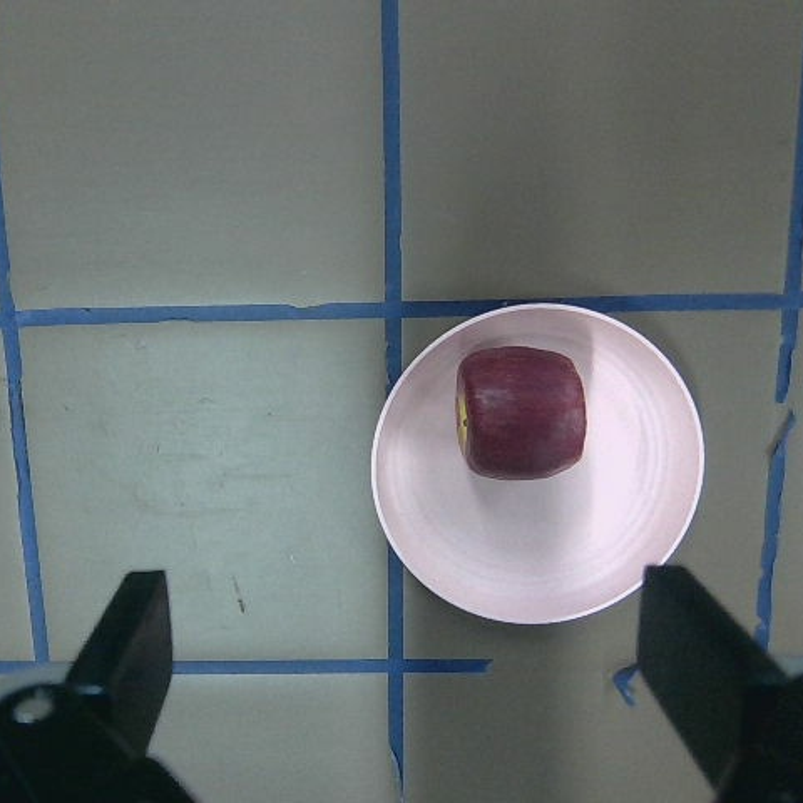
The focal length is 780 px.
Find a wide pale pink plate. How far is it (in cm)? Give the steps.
Location: (551, 552)
Endpoints: (420, 580), (653, 347)
Size in pixels = √((653 - 420)² + (580 - 347)²) = 330 px
Real size ≈ 19.8 cm
Distance from the camera = focal length × real size / size in pixels = 780 × 19.8 / 330 = 46.8 cm
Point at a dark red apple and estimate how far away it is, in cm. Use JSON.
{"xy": [522, 412], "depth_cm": 40.9}
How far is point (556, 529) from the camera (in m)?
0.50
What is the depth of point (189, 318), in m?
0.48
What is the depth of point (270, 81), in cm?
45.6
